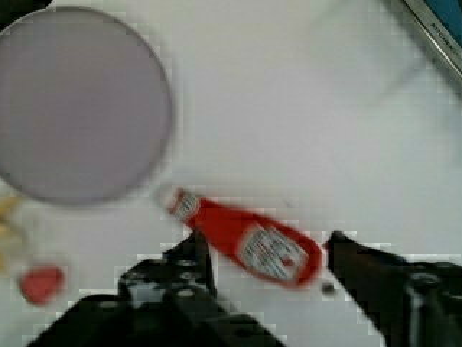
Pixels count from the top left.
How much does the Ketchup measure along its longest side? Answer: 19.4 centimetres
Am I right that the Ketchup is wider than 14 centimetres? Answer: No
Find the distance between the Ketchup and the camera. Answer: 51.9 centimetres
